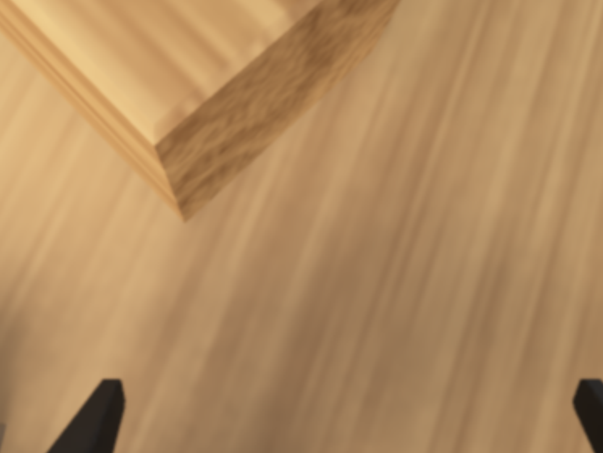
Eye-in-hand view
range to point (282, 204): 0.121 m
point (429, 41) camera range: 0.131 m
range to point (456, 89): 0.130 m
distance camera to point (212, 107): 0.069 m
